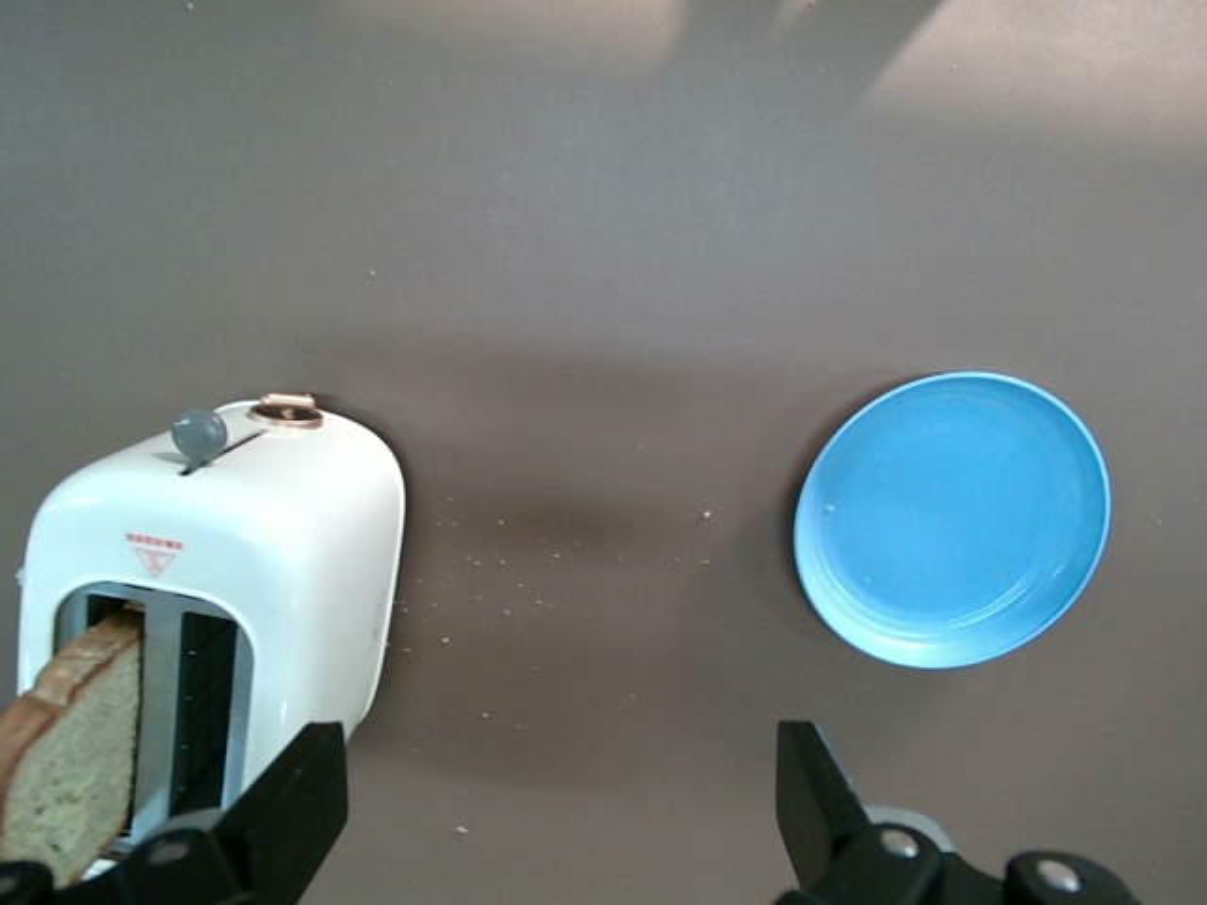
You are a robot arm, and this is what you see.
**Question:** Tell me whether the blue plate @ (953, 519) has to head closer to the camera or farther from the camera to reach the toaster.
**Answer:** closer

**Question:** Moving the blue plate @ (953, 519) toward the toaster: is that a move to the left or to the right in this view?
**Answer:** left

**Question:** Based on the image, is the blue plate @ (953, 519) less than 0.1m across?
**Answer:** No

